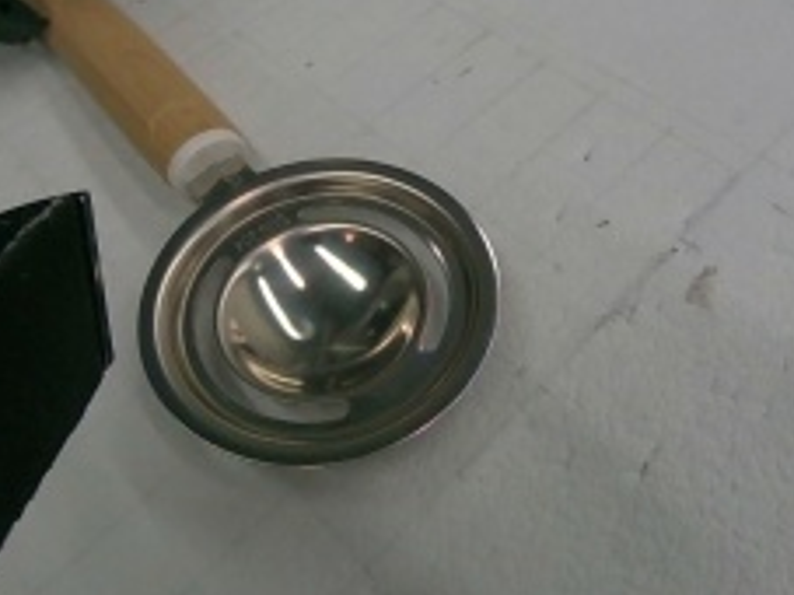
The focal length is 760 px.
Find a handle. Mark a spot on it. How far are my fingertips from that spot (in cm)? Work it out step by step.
Where the fingertips would meet: pixel (443, 232), depth: about 11.2 cm
Handle: pixel (155, 103), depth: about 18.8 cm
Forward = object depth - fingertip depth = 18.8 - 11.2 = 7.6 cm
Right of the fingertips: about -6.5 cm
Down from the fingertips: about -2.8 cm
Total distance = sqrt(forward^2 + right^2 + down^2) = sqrt(7.6^2 + (-6.5)^2 + (-2.8)^2) = 10.4 cm
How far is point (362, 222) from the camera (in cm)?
17.0
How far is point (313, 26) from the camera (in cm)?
22.7
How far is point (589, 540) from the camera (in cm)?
13.2
